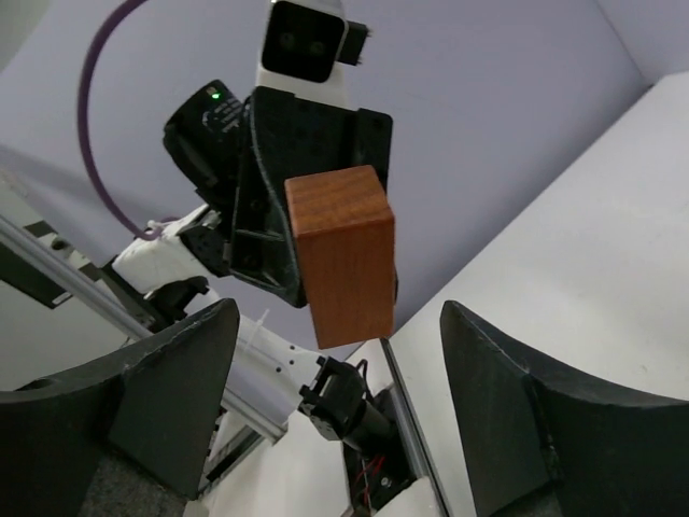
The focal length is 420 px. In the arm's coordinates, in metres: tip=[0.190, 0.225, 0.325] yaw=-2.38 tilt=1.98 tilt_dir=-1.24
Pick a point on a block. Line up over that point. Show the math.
Block: at (345, 254)
Going straight down, the gripper lands at: (337, 309)
Gap right in the picture ≈ 0.018 m
Gap up in the picture ≈ -0.010 m, ignoring height (the point only appears above the landing spot because of the viewpoint)
Picture right, in the arm's axes = (cos(yaw), sin(yaw)) = (cos(-2.38), sin(-2.38)) = (-0.724, -0.690)
Picture up, in the arm's axes = (-sin(yaw), cos(yaw)) = (0.690, -0.724)
Move = gap right × picture right + gap up × picture up = 0.018 × (-0.724, -0.690) + (-0.010) × (0.690, -0.724) = (-0.020, -0.005) m
New position = tip + move = (0.190, 0.225) + (-0.020, -0.005) = (0.170, 0.220) m
Length of the move = √((-0.020)² + (-0.005)²) = 0.021 m
Lined up before the move (within 0.02 m)? 0.021 ≥ 0.02, so no
